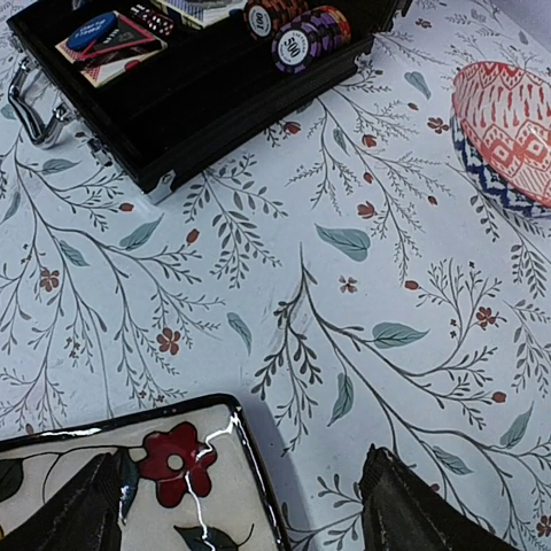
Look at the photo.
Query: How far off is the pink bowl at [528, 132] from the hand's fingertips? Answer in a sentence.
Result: From the end effector fingertips to the pink bowl it is 28.8 centimetres.
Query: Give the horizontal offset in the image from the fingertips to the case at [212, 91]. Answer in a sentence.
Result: The left/right displacement of the case at [212, 91] relative to the tool tip is 1.7 centimetres left.
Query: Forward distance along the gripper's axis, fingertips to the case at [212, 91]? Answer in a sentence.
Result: Counting only the direction the gripper points, the case at [212, 91] is ahead of the jaw tips by 21.7 centimetres.
